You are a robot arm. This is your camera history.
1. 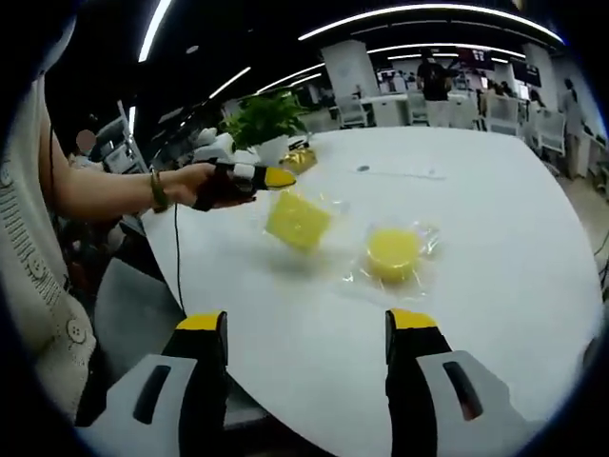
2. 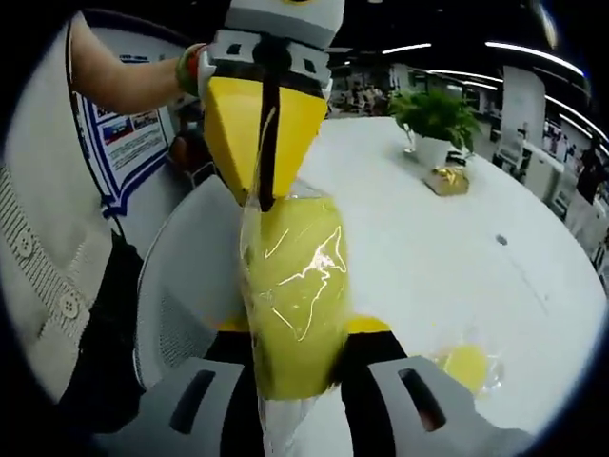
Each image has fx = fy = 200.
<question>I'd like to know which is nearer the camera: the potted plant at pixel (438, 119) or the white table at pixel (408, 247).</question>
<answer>The white table.</answer>
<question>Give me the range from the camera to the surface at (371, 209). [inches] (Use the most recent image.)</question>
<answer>19.8 inches.</answer>
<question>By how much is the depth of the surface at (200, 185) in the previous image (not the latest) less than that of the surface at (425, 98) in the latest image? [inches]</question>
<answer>8.4 inches.</answer>
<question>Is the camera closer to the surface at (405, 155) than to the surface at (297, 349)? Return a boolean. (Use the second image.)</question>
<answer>False</answer>
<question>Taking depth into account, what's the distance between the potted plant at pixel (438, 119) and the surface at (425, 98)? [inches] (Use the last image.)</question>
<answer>3.4 inches.</answer>
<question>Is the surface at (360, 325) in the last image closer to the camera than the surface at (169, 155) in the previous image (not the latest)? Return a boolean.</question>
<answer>True</answer>
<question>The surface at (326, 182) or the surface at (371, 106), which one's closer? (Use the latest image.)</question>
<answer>The surface at (326, 182).</answer>
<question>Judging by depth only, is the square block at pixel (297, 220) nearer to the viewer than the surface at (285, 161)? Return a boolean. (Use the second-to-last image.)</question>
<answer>True</answer>
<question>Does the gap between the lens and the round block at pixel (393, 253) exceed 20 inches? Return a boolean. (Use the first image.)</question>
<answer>False</answer>
